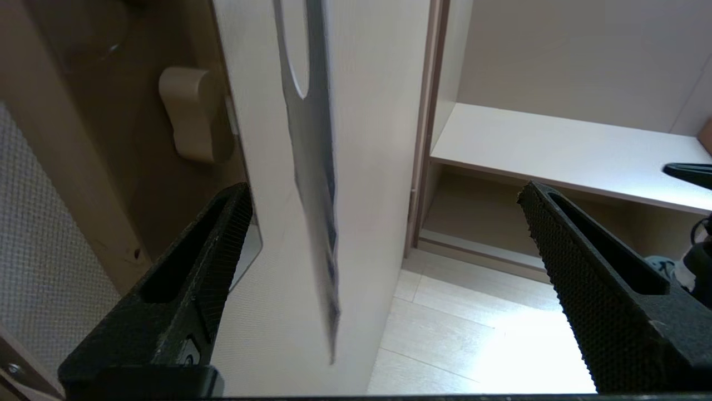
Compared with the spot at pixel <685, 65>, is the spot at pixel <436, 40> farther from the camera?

No.

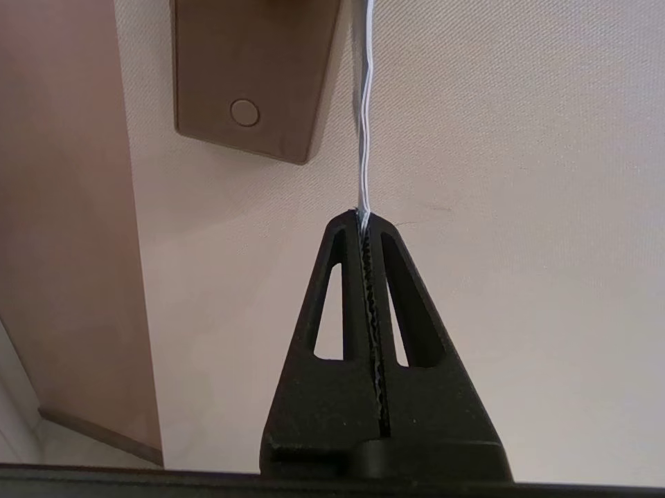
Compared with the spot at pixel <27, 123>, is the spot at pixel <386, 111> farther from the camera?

No.

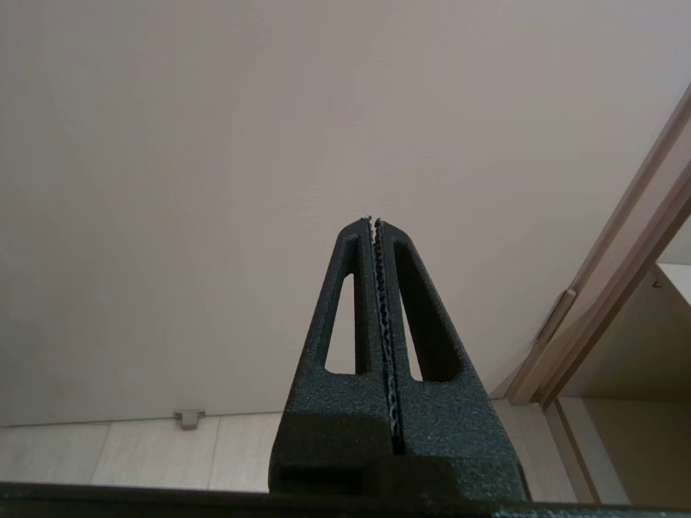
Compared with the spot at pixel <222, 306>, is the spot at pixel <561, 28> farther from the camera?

No.

